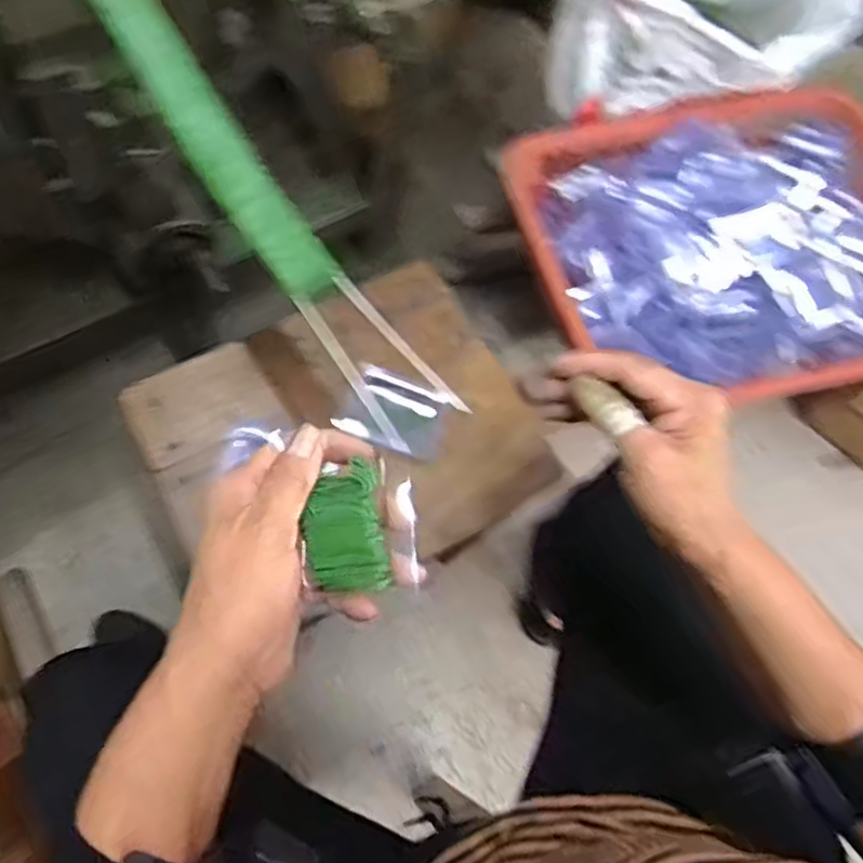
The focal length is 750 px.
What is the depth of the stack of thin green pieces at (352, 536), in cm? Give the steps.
Endpoints: (351, 459), (369, 596)
Physical span ≈ 6.4 cm
Span in pixels = √((369 - 351)² + (596 - 459)²) = 138 px
Depth = focal length · physical span / span in pixels = 750 · 6.4 / 138 = 34.8 cm
